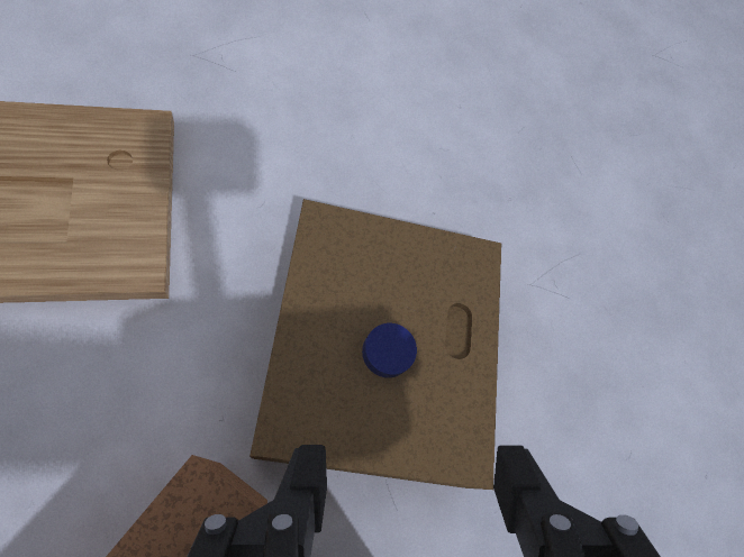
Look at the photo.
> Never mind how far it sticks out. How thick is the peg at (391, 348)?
26 millimeters
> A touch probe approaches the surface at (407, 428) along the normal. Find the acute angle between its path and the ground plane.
90°
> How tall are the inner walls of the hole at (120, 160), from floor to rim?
4 millimeters
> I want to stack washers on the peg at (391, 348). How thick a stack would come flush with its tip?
9 millimeters
